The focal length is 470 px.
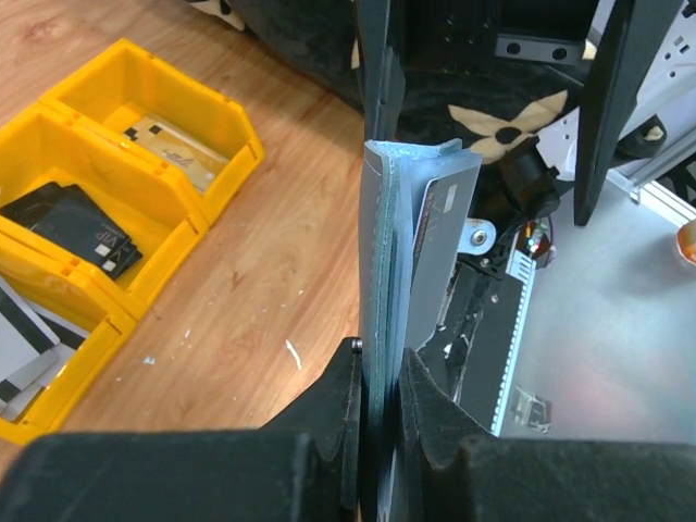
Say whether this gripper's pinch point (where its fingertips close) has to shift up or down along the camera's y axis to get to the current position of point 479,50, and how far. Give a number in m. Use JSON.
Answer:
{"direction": "up", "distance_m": 0.112}

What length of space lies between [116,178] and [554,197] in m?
0.468

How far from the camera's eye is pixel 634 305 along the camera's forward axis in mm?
679

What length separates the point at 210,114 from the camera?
0.509 m

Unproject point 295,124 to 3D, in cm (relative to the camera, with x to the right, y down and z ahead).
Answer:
(-6.6, -17.2, 60.1)

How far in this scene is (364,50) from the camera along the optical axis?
0.517 ft

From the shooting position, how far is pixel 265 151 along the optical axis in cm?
57.0

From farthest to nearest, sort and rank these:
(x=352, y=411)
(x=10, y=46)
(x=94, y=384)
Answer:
1. (x=10, y=46)
2. (x=94, y=384)
3. (x=352, y=411)

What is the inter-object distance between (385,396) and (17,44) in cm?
61.2

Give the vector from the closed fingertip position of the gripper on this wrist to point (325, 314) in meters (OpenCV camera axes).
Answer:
(-0.034, 0.038, 0.363)

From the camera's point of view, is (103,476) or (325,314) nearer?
(103,476)

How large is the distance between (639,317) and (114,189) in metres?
0.712

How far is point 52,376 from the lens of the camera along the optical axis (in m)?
0.404

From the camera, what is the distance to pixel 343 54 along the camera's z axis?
528 millimetres

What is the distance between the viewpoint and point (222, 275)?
0.492 m

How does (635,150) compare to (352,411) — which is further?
(635,150)

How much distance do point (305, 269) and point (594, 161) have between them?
40.0 cm

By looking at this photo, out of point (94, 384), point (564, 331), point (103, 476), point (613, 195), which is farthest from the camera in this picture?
point (613, 195)

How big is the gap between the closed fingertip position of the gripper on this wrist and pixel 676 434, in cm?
11.8

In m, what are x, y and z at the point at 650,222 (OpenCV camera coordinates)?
(0.525, -0.067, 0.773)

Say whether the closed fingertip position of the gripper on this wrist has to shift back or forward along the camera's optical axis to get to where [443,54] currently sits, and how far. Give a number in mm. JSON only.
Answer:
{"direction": "forward", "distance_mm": 58}

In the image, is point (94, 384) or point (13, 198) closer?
point (94, 384)

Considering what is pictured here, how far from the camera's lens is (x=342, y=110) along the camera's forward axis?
637 millimetres

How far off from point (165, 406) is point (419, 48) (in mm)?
368

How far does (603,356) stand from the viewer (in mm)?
617

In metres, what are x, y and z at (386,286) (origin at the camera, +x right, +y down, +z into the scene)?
(0.008, 0.005, 0.097)

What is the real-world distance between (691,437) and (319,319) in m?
0.482
